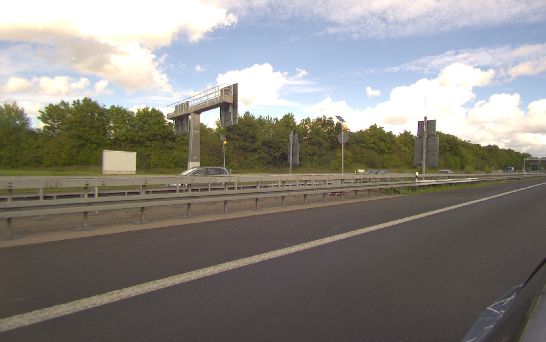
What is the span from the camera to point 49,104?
44473 mm

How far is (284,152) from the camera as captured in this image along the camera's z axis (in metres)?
55.0

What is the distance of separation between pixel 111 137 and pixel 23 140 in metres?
13.1

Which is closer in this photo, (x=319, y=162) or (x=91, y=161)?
(x=91, y=161)

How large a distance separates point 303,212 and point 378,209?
3044 millimetres

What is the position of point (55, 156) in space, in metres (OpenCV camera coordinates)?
(-31.03, -1.64, 41.00)

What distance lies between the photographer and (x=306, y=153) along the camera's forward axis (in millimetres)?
59497

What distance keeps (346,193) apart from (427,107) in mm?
12691

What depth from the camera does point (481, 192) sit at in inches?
728

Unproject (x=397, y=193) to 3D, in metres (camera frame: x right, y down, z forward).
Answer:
(7.75, 1.49, 17.01)

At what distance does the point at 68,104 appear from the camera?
44228mm

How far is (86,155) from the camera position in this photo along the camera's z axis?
42.7 m

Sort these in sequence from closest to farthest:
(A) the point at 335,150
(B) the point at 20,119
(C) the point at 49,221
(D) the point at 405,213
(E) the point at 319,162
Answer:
(C) the point at 49,221
(D) the point at 405,213
(B) the point at 20,119
(E) the point at 319,162
(A) the point at 335,150

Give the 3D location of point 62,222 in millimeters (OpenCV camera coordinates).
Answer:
(-5497, 1396, 7499)

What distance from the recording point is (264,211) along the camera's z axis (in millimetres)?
9643

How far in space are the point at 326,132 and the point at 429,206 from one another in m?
52.6

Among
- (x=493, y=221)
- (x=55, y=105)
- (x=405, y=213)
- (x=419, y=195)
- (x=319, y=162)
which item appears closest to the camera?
(x=493, y=221)

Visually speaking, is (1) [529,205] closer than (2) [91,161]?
Yes

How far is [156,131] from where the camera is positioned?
4669 cm

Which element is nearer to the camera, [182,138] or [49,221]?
[49,221]

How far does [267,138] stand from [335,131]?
18.7 meters

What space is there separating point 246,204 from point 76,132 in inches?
1661

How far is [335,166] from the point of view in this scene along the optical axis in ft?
202
